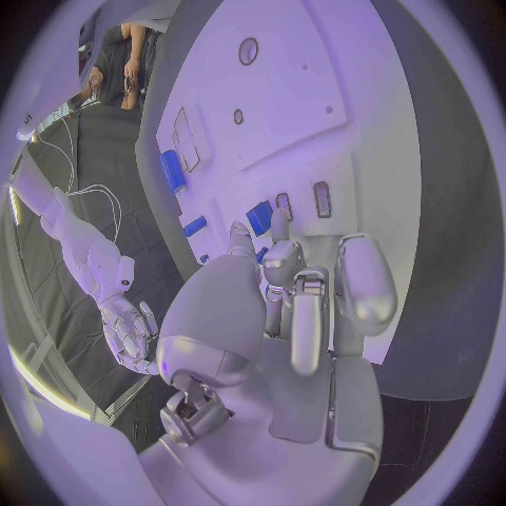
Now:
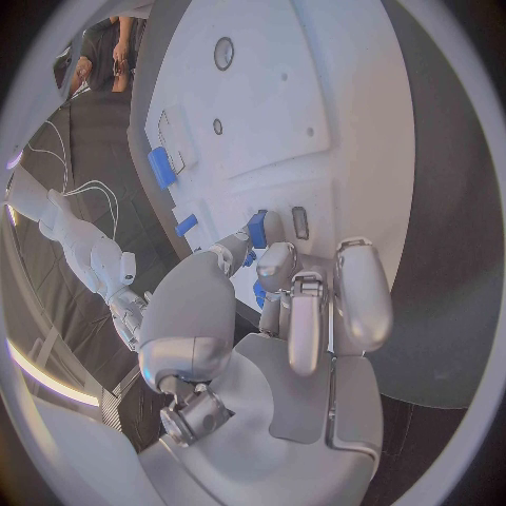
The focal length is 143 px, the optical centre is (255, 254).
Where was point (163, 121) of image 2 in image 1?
[181, 118]
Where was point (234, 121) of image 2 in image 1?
[256, 109]
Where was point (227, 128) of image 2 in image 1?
[247, 117]
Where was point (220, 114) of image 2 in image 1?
[241, 104]
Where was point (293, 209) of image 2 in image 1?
[315, 185]
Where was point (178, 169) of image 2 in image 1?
[192, 165]
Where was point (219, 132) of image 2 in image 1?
[239, 122]
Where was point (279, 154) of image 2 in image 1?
[301, 133]
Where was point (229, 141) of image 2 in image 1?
[249, 129]
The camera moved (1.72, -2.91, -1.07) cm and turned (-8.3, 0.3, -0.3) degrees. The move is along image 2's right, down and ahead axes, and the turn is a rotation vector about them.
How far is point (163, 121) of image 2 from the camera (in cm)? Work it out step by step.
Match in image 1: (181, 118)
Lens distortion: too large to triangulate
Depth ≈ 13.0 cm
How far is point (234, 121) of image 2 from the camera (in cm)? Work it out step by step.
Match in image 1: (256, 109)
Lens distortion: too large to triangulate
Depth ≈ 9.5 cm
